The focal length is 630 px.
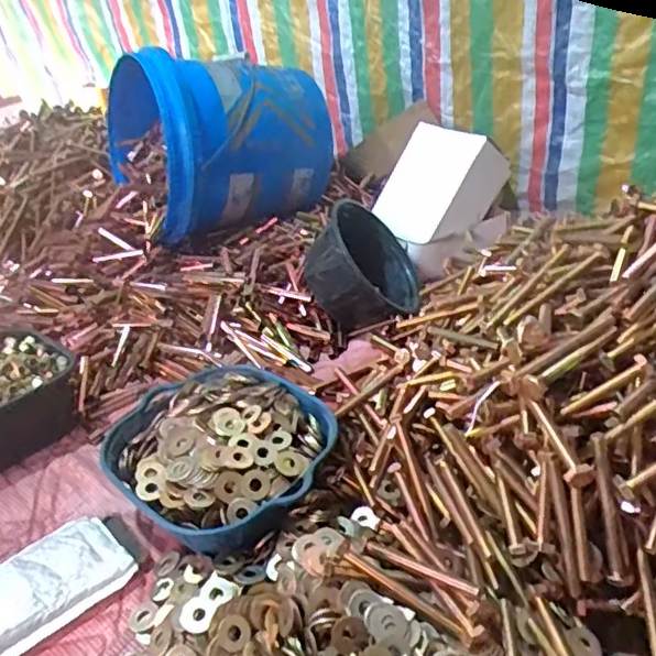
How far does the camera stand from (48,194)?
44.33 inches

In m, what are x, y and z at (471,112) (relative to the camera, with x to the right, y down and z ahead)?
(0.245, -0.367, 1.083)

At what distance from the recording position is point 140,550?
550 mm

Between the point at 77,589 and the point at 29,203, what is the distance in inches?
31.22

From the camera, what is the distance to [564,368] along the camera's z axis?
0.470 m

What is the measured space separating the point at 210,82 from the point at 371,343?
0.427 m

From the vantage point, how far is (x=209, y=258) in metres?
0.942

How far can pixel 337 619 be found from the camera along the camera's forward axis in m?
0.445

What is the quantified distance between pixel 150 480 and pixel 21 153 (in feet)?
3.072

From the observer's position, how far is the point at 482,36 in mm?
992

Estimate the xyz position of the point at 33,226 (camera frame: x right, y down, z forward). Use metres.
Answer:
(-0.503, -0.174, 1.084)

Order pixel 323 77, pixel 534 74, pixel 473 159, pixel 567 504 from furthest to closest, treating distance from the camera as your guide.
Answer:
pixel 323 77 > pixel 534 74 > pixel 473 159 > pixel 567 504

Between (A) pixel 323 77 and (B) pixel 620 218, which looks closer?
(B) pixel 620 218

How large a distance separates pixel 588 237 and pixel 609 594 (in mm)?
305

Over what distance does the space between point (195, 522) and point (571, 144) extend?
0.830 m

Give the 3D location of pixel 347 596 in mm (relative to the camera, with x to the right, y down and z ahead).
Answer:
(14, 196, 465)

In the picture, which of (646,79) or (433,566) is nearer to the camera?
(433,566)

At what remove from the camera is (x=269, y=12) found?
51.29 inches

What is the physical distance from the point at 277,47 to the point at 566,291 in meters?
0.993

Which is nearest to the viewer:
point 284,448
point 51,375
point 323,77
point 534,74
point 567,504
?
point 567,504

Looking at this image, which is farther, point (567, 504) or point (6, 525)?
point (6, 525)

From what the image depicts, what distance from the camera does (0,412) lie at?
631mm

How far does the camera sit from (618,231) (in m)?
0.568
